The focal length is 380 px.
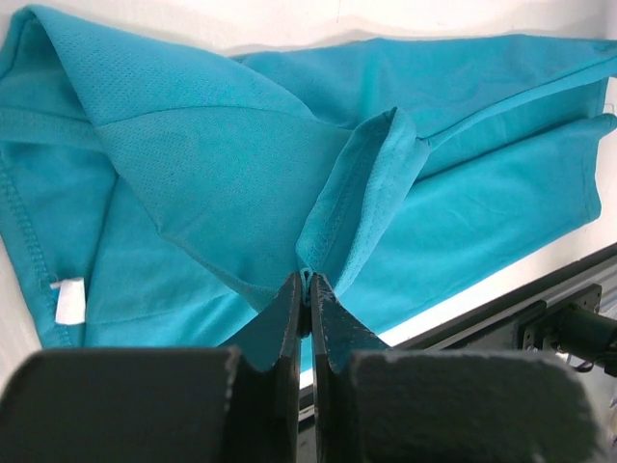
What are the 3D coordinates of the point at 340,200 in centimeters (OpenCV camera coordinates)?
(1.6, -1.8, 18.3)

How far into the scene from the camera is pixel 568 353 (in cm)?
49.4

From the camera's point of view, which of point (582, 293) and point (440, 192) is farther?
point (582, 293)

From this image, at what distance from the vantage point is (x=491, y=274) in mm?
383

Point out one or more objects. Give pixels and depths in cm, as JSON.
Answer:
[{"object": "cloth", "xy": [223, 184], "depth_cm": 19.7}]

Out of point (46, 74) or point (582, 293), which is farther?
point (582, 293)

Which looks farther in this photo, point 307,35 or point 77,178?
point 307,35

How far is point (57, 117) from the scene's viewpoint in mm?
174

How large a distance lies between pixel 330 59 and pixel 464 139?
149 mm

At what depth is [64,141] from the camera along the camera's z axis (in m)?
0.18

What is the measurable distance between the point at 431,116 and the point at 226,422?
0.953ft

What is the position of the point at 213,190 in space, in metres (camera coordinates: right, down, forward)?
(-0.048, -0.024, 0.195)

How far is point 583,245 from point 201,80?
53.3 centimetres

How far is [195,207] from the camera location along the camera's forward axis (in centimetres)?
19.1

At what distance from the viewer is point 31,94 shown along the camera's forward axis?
0.17 metres

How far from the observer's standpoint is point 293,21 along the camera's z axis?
232 mm

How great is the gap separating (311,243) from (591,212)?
0.46 meters

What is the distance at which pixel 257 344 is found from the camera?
0.08 metres
